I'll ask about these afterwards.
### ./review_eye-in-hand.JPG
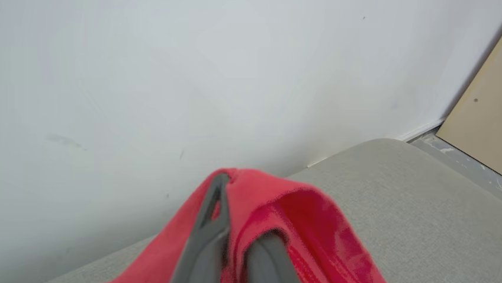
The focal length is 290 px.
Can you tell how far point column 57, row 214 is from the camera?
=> 37.1 cm
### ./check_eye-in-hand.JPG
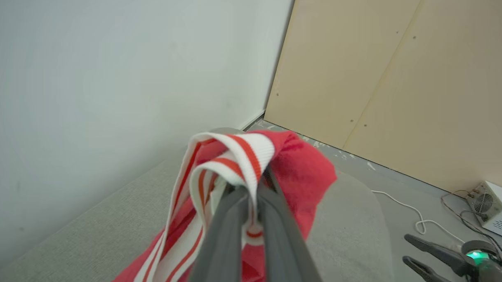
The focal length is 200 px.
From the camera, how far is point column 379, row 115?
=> 110.2 cm
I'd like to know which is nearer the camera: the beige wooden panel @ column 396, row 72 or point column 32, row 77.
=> point column 32, row 77
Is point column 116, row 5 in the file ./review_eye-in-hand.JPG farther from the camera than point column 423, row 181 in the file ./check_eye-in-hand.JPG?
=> no
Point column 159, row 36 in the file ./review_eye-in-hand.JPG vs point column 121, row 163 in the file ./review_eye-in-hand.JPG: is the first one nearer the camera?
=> yes
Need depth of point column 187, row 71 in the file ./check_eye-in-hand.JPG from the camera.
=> 56.4 cm
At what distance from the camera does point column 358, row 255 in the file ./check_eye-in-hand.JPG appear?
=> 35.6 cm
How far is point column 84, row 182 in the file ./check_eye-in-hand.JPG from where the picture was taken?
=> 40.6 cm
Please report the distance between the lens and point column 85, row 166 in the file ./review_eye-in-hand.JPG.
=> 35.9 cm
